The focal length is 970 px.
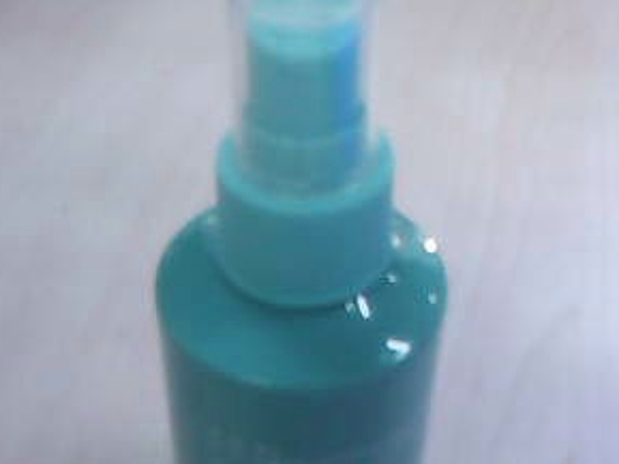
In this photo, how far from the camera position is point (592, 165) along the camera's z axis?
0.961ft

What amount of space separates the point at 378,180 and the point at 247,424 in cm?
4.1

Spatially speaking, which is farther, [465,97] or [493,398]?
[465,97]

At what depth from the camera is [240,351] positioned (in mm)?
138

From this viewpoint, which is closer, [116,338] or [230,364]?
[230,364]

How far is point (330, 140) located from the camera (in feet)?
0.410

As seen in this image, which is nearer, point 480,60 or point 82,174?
point 82,174

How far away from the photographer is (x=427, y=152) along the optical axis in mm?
295

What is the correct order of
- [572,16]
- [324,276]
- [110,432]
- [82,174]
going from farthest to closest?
[572,16]
[82,174]
[110,432]
[324,276]

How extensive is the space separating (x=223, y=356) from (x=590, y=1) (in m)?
0.283

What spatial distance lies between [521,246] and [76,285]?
11.8 centimetres

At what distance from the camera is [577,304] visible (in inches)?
9.74

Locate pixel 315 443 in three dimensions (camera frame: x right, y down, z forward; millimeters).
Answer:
(1, 31, 144)

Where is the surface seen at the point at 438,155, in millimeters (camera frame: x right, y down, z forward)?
(39, -24, 294)

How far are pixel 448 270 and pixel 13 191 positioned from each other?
0.122 metres

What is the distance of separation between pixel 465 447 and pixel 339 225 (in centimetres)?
10.1

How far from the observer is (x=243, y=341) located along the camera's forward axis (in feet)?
0.453

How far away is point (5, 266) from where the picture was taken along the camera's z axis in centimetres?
25.3

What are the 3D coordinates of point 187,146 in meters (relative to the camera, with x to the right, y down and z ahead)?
(-0.036, -0.026, 0.293)

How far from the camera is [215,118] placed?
0.304 meters

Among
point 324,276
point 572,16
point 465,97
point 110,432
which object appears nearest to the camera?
point 324,276

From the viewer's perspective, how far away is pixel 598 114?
31.3 centimetres
